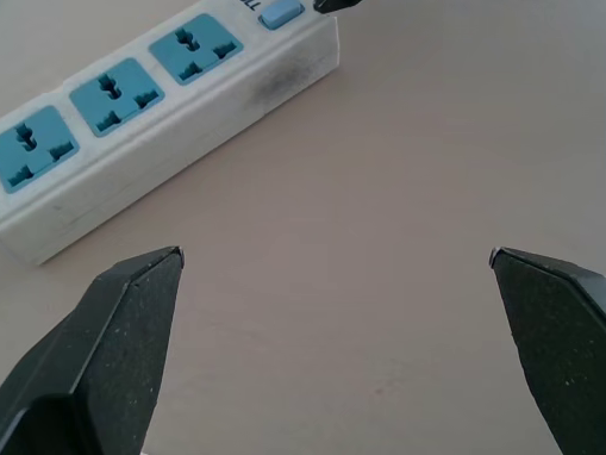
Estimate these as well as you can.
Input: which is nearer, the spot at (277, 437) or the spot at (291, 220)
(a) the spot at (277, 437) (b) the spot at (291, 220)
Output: a
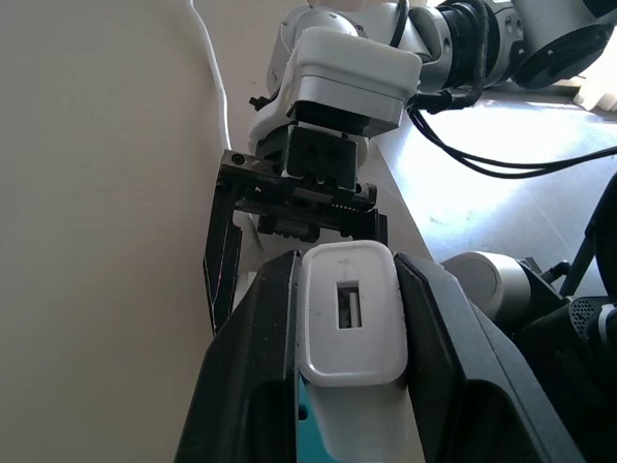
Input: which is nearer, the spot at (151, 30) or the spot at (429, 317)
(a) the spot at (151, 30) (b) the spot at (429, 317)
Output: b
